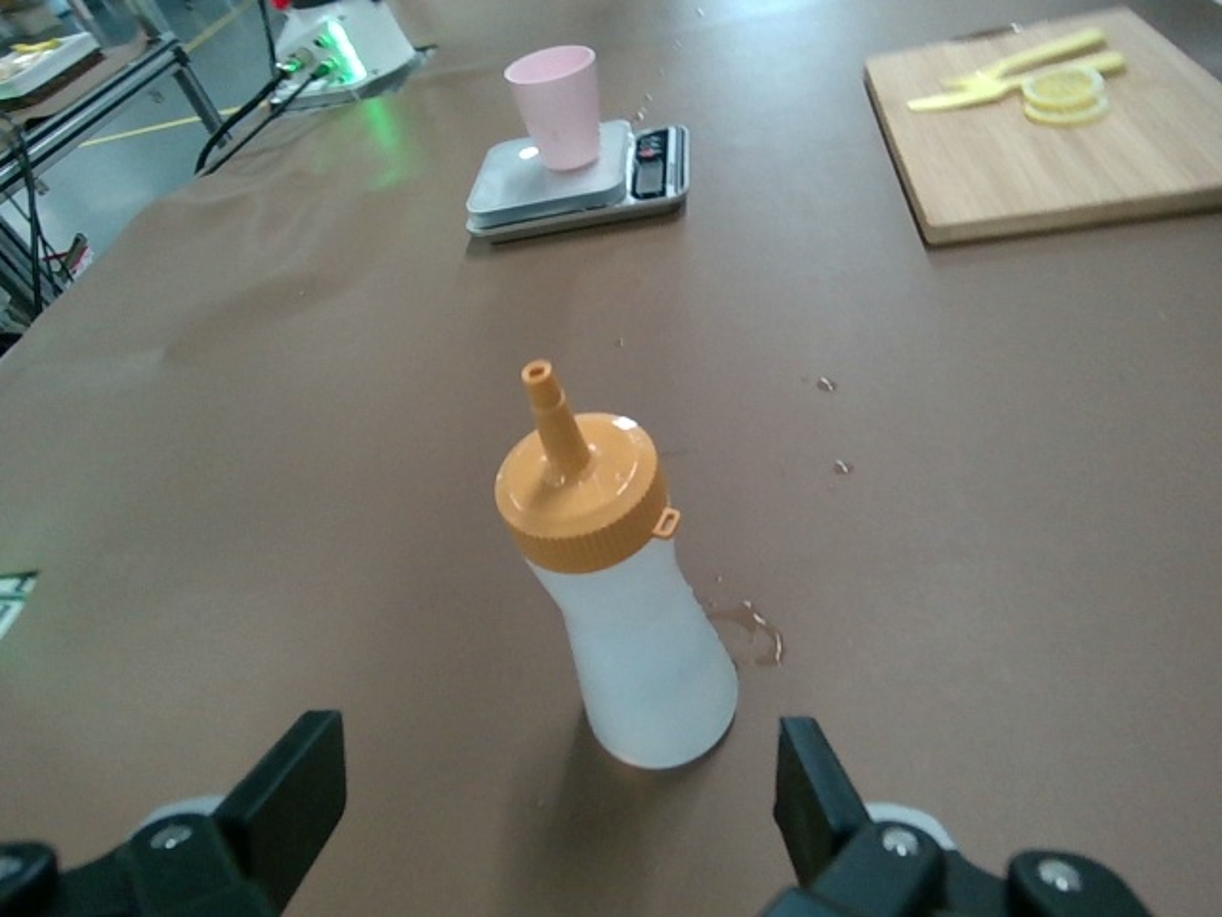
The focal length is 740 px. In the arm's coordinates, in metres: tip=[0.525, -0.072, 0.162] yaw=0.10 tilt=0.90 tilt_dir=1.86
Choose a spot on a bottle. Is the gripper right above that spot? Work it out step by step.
Bottle: pixel (621, 612)
Where the gripper would land: (688, 907)
Error right in the picture: about 0.001 m
Error up in the picture: about 0.062 m
Picture right, in the arm's axes = (cos(yaw), sin(yaw)) = (cos(0.10), sin(0.10)) = (0.995, 0.100)
Picture up, in the arm's axes = (-sin(yaw), cos(yaw)) = (-0.100, 0.995)
Move = error right * picture right + error up * picture up = 0.001 * (0.995, 0.100) + 0.062 * (-0.100, 0.995) = (-0.005, 0.062) m
Target = tip + move = (0.525, -0.072) + (-0.005, 0.062) = (0.520, -0.010) m
Distance to move = sqrt((-0.005)^2 + 0.062^2) = 0.062 m
Lined up (within 0.02 m)? 0.062 >= 0.02, so no
